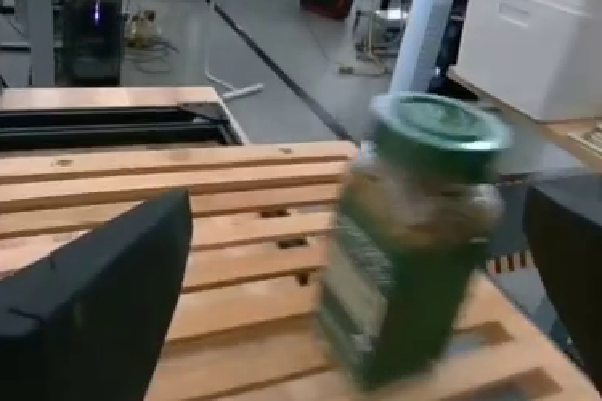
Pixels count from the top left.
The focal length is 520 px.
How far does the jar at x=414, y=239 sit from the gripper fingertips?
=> 6.7cm
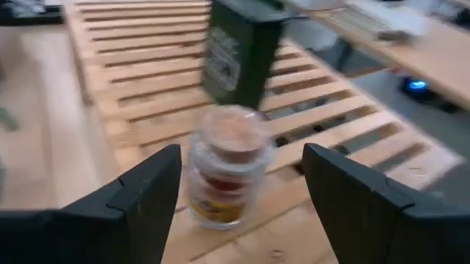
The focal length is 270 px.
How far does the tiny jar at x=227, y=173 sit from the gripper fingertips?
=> 1.2cm
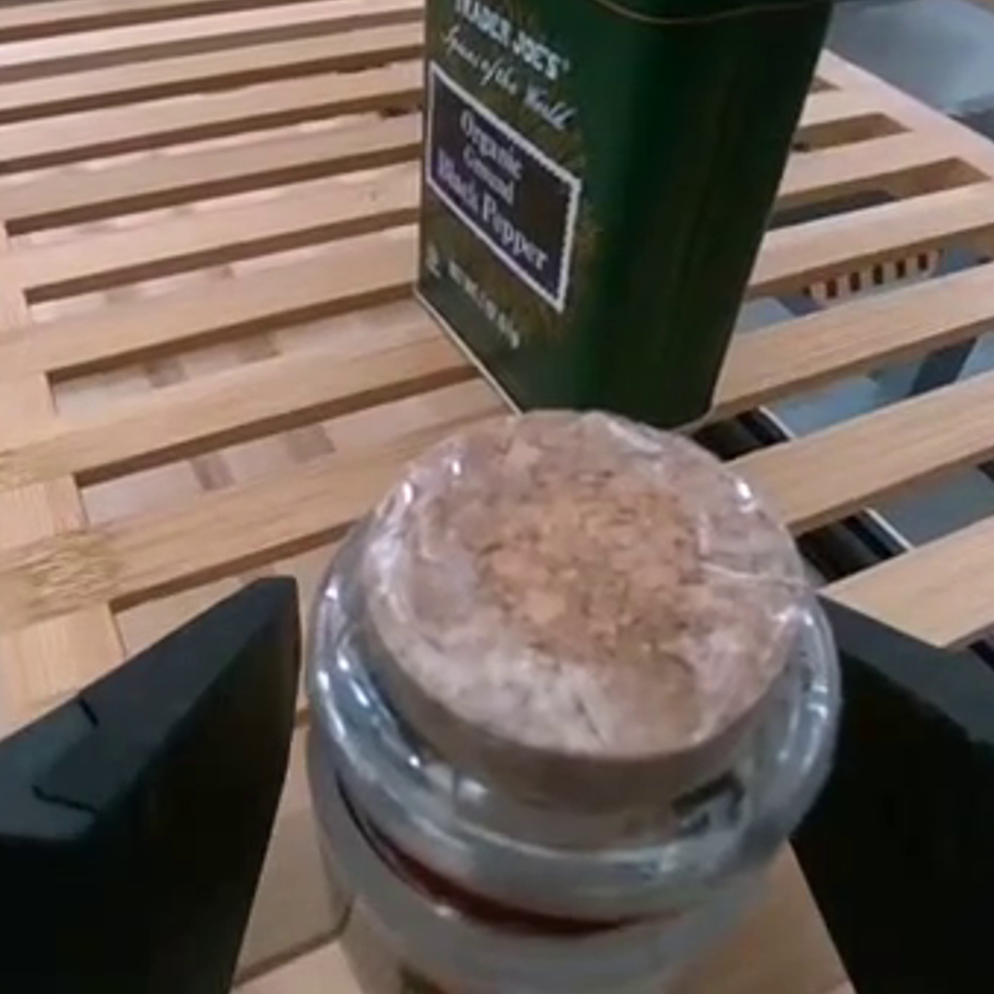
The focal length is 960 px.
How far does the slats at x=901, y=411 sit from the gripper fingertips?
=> 9.9cm
